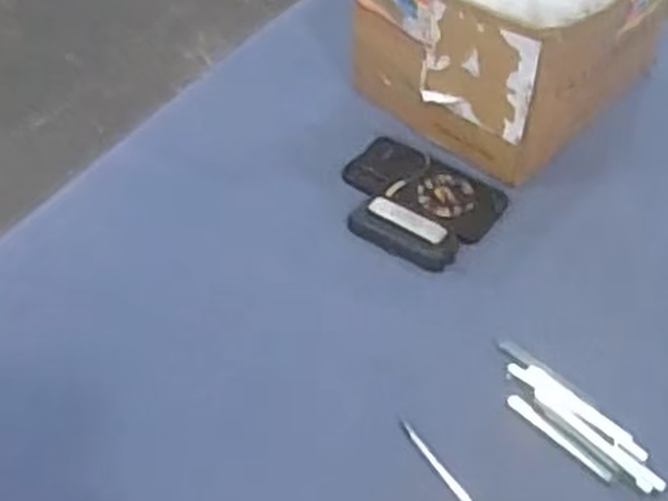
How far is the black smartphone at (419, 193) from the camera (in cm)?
94.3
